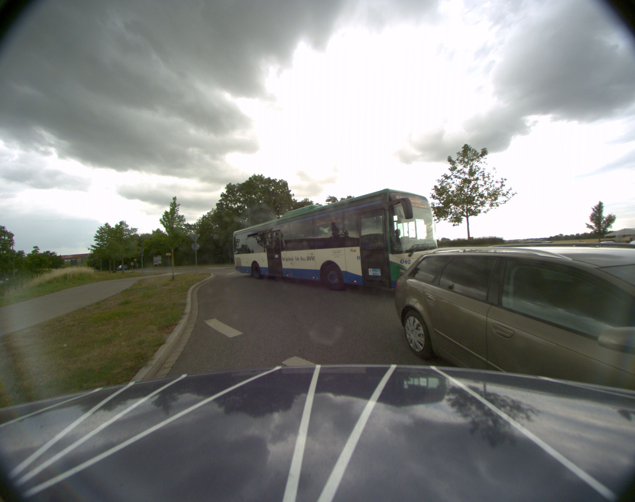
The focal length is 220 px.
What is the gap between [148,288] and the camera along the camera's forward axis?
11.4 metres

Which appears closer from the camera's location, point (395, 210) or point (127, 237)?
point (395, 210)

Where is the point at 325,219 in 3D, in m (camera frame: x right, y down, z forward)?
(0.25, -1.18, 7.61)

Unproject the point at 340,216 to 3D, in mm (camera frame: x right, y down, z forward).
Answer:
(703, -1170, 7087)

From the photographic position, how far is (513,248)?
12.9 m

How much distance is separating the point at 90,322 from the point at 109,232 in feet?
84.4

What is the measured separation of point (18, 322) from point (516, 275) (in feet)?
35.5

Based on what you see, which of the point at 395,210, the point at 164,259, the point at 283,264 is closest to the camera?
the point at 395,210

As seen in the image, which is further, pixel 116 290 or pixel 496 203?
pixel 496 203

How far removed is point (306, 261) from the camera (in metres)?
8.39

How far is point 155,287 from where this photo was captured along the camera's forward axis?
38.7ft

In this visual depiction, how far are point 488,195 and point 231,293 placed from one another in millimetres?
18330

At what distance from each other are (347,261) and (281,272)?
422 cm

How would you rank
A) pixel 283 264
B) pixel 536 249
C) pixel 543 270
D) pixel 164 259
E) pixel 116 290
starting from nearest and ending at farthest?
pixel 543 270 → pixel 283 264 → pixel 116 290 → pixel 536 249 → pixel 164 259

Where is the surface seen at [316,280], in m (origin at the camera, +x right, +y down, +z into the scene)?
(-0.07, 1.00, 8.21)

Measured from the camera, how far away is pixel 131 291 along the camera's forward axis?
35.3ft

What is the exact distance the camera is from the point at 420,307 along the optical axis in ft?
8.94

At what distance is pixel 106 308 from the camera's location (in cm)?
729

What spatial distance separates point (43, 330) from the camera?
16.8 feet

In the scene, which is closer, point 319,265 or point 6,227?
point 319,265

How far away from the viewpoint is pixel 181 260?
53.1 meters

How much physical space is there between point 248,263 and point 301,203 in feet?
116

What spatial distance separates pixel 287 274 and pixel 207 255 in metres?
43.7
